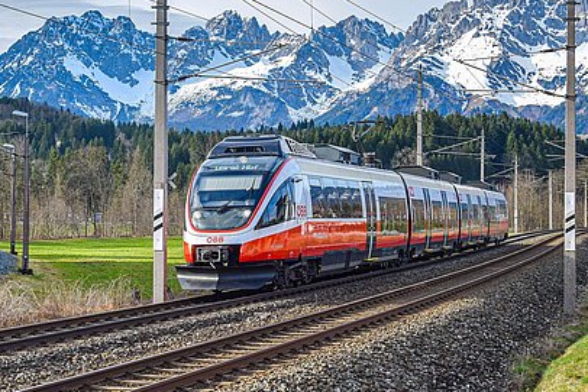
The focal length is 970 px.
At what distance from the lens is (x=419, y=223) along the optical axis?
1448 inches

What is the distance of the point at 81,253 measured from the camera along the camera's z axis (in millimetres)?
58980

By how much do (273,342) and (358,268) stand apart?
60.9ft

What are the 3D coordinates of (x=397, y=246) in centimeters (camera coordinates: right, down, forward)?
(363, 178, 3407)

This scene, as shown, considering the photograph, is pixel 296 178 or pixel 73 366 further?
pixel 296 178

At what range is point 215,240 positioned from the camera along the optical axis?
22755 mm

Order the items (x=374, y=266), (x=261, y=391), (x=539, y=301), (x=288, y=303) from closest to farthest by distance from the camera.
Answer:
(x=261, y=391)
(x=288, y=303)
(x=539, y=301)
(x=374, y=266)

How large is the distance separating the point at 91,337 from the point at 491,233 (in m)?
40.2

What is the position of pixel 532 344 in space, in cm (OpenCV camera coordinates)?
(486, 304, 1987)

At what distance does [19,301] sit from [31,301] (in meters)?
1.99

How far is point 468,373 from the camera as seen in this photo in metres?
16.1

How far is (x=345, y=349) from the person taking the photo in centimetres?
1546

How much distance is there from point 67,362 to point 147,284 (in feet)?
67.0

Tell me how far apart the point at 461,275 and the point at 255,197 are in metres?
10.6

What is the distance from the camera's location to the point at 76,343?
15970 millimetres

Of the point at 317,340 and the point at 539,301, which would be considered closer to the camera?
the point at 317,340

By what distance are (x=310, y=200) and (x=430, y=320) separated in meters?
6.72

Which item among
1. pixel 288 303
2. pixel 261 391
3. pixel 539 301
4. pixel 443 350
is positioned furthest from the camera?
pixel 539 301

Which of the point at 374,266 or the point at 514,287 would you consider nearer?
the point at 514,287

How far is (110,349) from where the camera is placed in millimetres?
15444

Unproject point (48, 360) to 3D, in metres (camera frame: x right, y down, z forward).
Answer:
(-3.60, 2.42, 14.31)

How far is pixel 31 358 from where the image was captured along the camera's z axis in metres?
14.5

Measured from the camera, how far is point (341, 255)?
1099 inches
